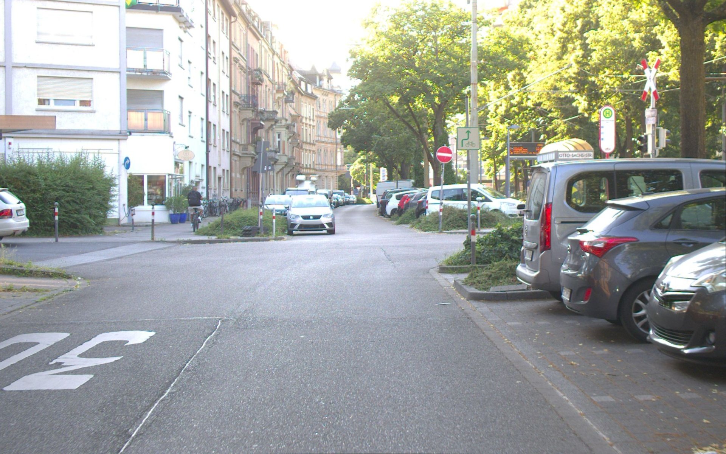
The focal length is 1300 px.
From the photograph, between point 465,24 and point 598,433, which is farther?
point 465,24

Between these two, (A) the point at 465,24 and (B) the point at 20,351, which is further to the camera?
(A) the point at 465,24

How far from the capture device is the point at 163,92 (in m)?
63.2

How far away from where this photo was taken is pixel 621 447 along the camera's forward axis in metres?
8.05

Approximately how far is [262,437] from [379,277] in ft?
44.2

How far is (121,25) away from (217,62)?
70.6 ft

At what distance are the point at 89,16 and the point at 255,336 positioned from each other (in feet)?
150

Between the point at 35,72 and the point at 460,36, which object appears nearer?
the point at 35,72

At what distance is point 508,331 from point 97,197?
1155 inches

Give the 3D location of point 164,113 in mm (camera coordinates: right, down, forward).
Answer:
(-9293, -5127, 61492)

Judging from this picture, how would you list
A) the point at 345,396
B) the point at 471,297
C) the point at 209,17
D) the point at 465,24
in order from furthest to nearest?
the point at 209,17 > the point at 465,24 > the point at 471,297 > the point at 345,396

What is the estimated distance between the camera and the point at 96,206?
137 ft

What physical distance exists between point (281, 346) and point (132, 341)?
164 centimetres

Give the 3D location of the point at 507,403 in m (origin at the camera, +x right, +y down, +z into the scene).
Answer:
(1.08, 1.32, 9.56)

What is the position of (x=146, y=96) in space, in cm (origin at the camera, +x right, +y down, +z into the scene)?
(-1035, -605, 6268)

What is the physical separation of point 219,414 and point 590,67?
62741 millimetres

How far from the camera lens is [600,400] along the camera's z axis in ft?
31.4

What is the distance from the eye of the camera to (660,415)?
29.6 ft

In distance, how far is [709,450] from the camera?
7822 mm

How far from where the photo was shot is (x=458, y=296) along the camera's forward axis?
18.0 m

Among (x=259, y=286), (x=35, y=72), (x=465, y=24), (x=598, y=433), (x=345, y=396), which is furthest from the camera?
(x=465, y=24)

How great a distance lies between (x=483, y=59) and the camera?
191ft

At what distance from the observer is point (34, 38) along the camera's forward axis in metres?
55.5
